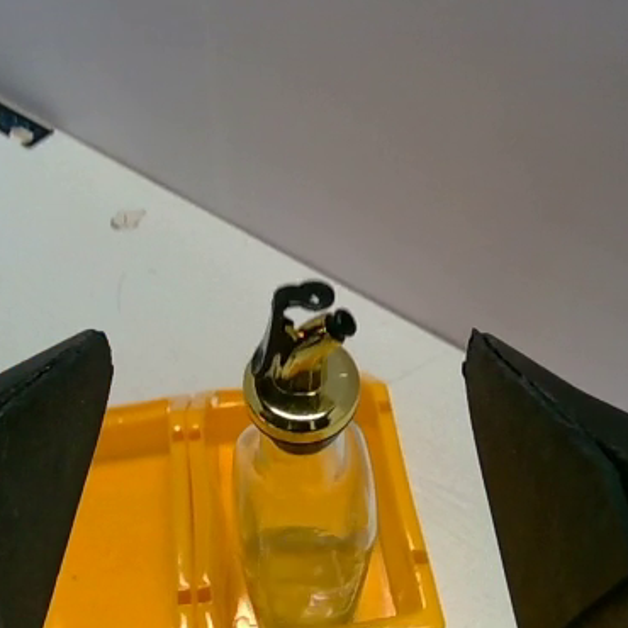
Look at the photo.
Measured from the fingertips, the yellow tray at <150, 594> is 12.5 inches away.
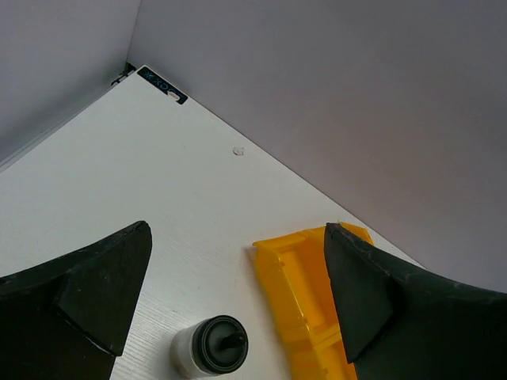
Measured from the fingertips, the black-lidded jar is 9.7 inches away.
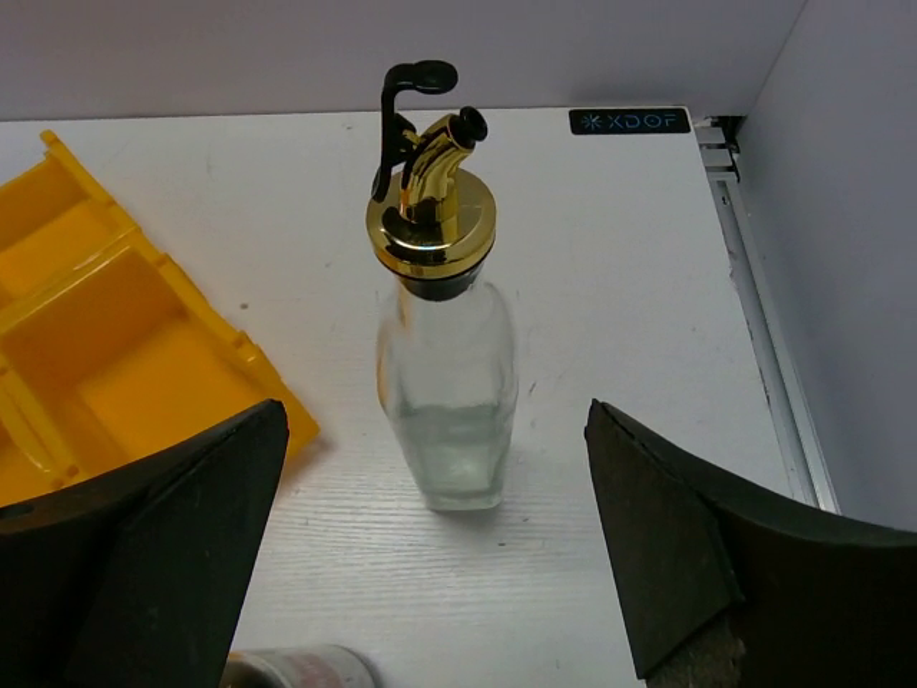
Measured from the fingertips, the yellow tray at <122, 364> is 14.3 inches away.
